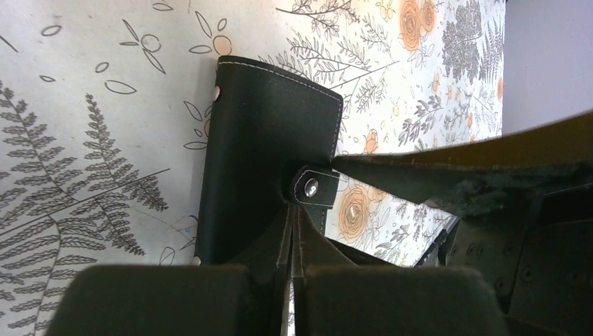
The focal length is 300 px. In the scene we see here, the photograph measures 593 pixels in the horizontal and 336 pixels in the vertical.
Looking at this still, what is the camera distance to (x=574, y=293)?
0.09 meters

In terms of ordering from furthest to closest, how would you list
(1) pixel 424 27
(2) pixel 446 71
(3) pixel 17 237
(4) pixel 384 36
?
1. (2) pixel 446 71
2. (1) pixel 424 27
3. (4) pixel 384 36
4. (3) pixel 17 237

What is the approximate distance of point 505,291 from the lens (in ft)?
0.38

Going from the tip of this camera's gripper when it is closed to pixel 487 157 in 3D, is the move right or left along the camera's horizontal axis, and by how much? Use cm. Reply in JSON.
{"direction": "right", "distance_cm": 7.5}

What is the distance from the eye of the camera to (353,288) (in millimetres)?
32

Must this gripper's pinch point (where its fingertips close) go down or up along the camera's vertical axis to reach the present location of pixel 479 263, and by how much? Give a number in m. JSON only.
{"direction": "down", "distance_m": 0.024}

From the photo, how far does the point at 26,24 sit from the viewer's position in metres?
0.09

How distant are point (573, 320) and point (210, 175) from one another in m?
0.13

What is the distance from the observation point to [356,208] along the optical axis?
0.746 ft

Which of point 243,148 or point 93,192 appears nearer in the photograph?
point 93,192

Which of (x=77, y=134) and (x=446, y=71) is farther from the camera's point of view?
(x=446, y=71)

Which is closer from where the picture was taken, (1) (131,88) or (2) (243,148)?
(1) (131,88)

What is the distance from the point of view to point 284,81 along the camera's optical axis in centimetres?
14.0

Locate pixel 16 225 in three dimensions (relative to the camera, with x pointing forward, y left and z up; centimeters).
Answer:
(9.1, 8.6, -1.6)

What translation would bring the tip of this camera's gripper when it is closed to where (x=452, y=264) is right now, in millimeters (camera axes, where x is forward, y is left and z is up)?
(9, -84, -31)

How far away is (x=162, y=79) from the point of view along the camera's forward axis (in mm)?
118

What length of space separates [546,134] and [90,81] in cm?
15.8

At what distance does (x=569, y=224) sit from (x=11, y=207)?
0.600 feet

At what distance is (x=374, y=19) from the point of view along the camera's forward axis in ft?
0.72

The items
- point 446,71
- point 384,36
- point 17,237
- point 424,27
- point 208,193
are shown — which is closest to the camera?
point 17,237

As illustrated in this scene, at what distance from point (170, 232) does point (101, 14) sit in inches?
3.29

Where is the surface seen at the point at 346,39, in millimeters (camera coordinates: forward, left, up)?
(199, -32, 88)

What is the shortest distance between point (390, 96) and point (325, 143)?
114mm

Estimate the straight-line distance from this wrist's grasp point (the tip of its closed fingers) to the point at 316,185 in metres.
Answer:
0.02

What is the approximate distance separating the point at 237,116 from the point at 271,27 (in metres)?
0.06

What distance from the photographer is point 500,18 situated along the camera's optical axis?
48.4 cm

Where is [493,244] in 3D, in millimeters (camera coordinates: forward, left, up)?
(136, -89, -33)
